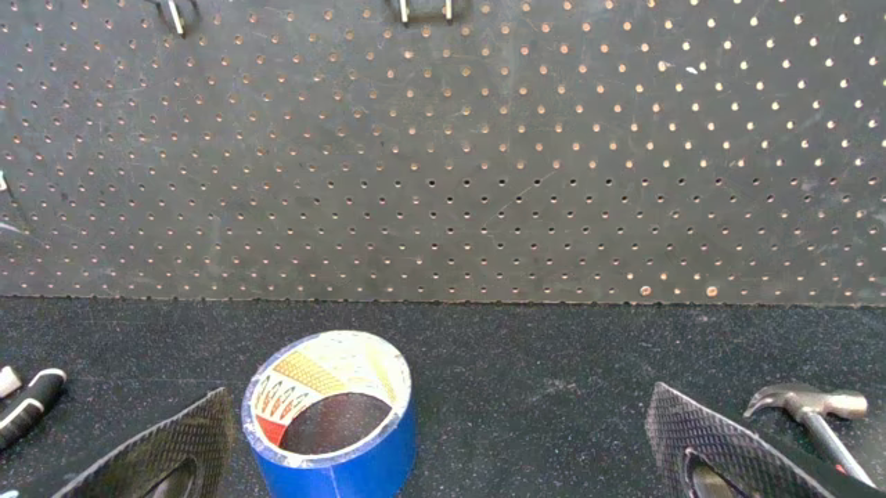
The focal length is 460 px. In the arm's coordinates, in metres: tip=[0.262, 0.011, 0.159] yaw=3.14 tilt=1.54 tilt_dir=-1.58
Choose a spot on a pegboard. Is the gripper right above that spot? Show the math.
Pegboard: pixel (443, 166)
Going straight down, the gripper lands: below the image
Gap right in the image ≈ -0.003 m
Gap up in the image ≈ 0.247 m
Image right, in the arm's axes = (cos(yaw), sin(yaw)) = (cos(3.14), sin(3.14)) = (-1.000, 0.002)
Image up, in the arm's axes = (-sin(yaw), cos(yaw)) = (-0.002, -1.000)
Move = gap right × image right + gap up × image up = -0.003 × (-1.000, 0.002) + 0.247 × (-0.002, -1.000) = (0.003, -0.247) m
Target = tip + move = (0.262, 0.011) + (0.003, -0.247) = (0.265, -0.236) m
Length of the move = √(0.003² + (-0.247)²) = 0.247 m
Lined up (within 0.02 m)? 0.247 ≥ 0.02, so no
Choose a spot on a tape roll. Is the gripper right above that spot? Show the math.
Tape roll: pixel (334, 476)
Going straight down, the gripper lands: below the image
Gap right in the image ≈ -0.053 m
Gap up in the image ≈ 0.055 m
Image right, in the arm's axes = (cos(yaw), sin(yaw)) = (cos(3.14), sin(3.14)) = (-1.000, 0.002)
Image up, in the arm's axes = (-sin(yaw), cos(yaw)) = (-0.002, -1.000)
Move = gap right × image right + gap up × image up = -0.053 × (-1.000, 0.002) + 0.055 × (-0.002, -1.000) = (0.053, -0.055) m
Target = tip + move = (0.262, 0.011) + (0.053, -0.055) = (0.315, -0.044) m
Length of the move = √(0.053² + (-0.055)²) = 0.076 m
Lined up (within 0.02 m)? 0.076 ≥ 0.02, so no
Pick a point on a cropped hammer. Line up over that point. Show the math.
Cropped hammer: pixel (810, 406)
Going straight down, the gripper lands: below the image
Gap right in the image ≈ 0.211 m
Gap up in the image ≈ 0.116 m
Image right, in the arm's axes = (cos(yaw), sin(yaw)) = (cos(3.14), sin(3.14)) = (-1.000, 0.002)
Image up, in the arm's axes = (-sin(yaw), cos(yaw)) = (-0.002, -1.000)
Move = gap right × image right + gap up × image up = 0.211 × (-1.000, 0.002) + 0.116 × (-0.002, -1.000) = (-0.211, -0.116) m
Target = tip + move = (0.262, 0.011) + (-0.211, -0.116) = (0.051, -0.105) m
Length of the move = √((-0.211)² + (-0.116)²) = 0.241 m
Lined up to begin with (within 0.02 m)? 0.241 ≥ 0.02, so no
